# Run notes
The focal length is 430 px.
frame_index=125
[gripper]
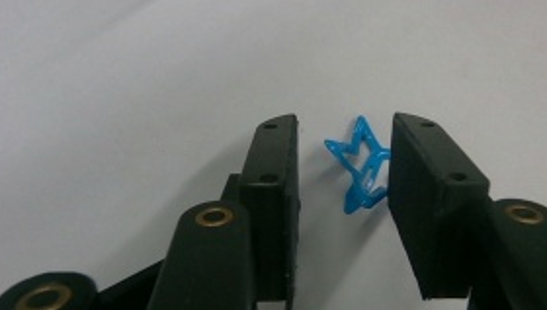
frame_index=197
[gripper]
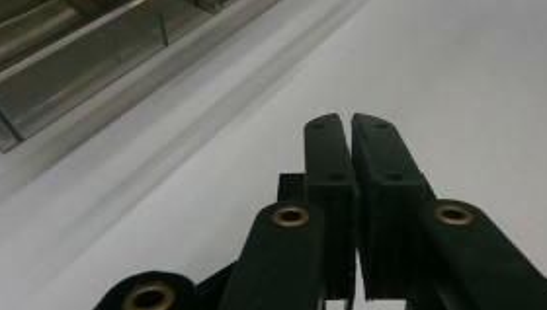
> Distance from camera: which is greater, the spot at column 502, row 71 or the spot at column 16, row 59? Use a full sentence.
Between the spot at column 502, row 71 and the spot at column 16, row 59, the one lying at greater depth is the spot at column 502, row 71.
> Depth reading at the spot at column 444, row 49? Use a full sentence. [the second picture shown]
The z-distance from the camera to the spot at column 444, row 49 is 10.5 inches.
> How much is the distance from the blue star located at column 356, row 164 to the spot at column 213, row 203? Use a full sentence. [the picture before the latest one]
The distance separating the blue star located at column 356, row 164 and the spot at column 213, row 203 is roughly 2.1 inches.
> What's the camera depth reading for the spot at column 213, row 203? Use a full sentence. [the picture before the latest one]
By my estimate, the spot at column 213, row 203 is 3.0 inches from the camera.
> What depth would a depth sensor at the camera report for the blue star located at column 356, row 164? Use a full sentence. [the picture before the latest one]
By my estimate, the blue star located at column 356, row 164 is 4.6 inches from the camera.
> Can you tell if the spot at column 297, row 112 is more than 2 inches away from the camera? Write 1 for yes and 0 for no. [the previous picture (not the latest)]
1
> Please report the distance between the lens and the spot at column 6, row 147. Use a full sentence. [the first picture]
Looking through the camera, the spot at column 6, row 147 is about 4.4 inches away.
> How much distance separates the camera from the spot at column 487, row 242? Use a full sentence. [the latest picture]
In camera coordinates, the spot at column 487, row 242 has a depth of 2.6 inches.
